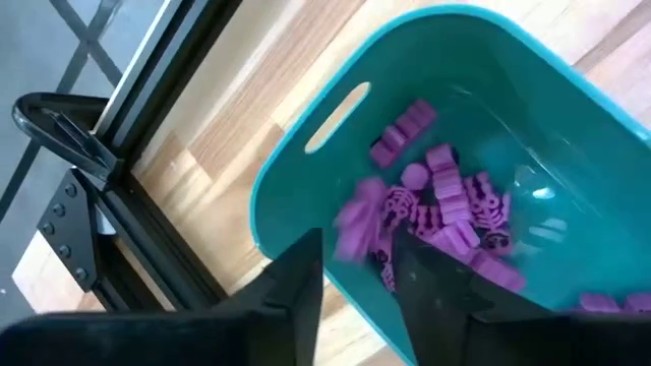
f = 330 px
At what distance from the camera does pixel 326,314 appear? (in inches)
7
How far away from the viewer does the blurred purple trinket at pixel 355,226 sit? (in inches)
6
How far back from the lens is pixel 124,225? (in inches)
8
